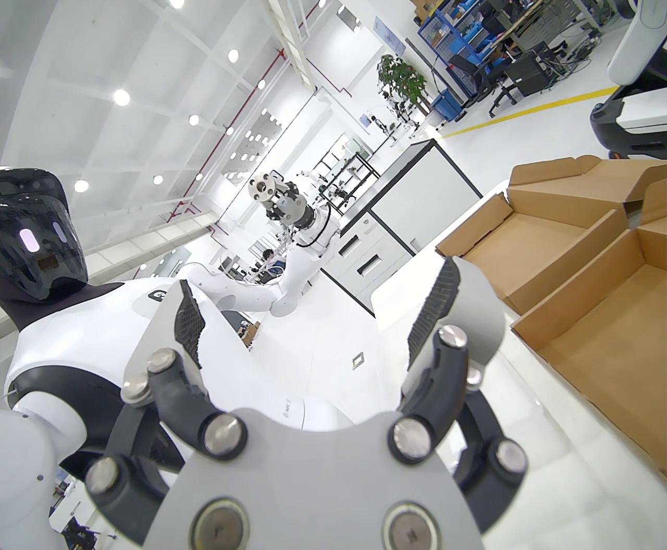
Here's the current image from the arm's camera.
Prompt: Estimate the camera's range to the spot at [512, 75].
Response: ~281.3 centimetres

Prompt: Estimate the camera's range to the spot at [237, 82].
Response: ~475.2 centimetres

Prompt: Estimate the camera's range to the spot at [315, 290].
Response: ~434.9 centimetres

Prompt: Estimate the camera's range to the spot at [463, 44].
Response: ~347.8 centimetres

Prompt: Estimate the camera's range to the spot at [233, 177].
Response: ~598.0 centimetres

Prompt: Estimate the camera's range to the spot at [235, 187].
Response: ~603.0 centimetres

